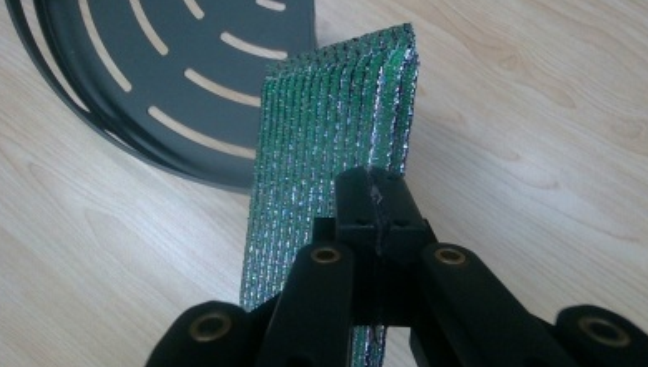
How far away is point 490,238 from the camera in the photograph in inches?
10.01

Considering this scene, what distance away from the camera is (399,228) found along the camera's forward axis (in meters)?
0.08

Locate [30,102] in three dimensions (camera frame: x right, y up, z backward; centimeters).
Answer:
(-22.9, 6.4, -28.4)

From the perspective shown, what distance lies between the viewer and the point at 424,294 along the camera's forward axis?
0.07m

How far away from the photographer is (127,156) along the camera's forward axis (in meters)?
0.28

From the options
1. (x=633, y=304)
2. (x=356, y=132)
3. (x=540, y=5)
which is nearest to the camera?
(x=356, y=132)

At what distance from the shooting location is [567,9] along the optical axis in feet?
0.90

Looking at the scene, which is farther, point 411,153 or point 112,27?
point 112,27

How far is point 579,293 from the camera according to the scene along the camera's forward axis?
0.25 meters

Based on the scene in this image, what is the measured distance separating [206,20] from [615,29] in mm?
316

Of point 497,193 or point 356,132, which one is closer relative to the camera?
point 356,132

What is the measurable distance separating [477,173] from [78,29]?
329 millimetres

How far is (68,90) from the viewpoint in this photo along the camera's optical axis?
11.16 inches

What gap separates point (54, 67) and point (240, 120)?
0.516 ft

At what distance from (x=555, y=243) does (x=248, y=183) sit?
0.734 feet

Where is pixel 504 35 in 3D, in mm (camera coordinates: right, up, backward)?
(138, 114, -273)

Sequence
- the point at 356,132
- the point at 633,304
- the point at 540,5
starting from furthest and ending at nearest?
the point at 540,5 → the point at 633,304 → the point at 356,132

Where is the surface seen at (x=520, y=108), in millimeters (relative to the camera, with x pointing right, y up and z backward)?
(147, 56, -265)

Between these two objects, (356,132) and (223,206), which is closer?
(356,132)

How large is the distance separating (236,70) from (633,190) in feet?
1.00

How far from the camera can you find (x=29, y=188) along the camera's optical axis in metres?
0.28

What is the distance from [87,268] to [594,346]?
0.997 feet

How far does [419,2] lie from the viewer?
0.916 feet
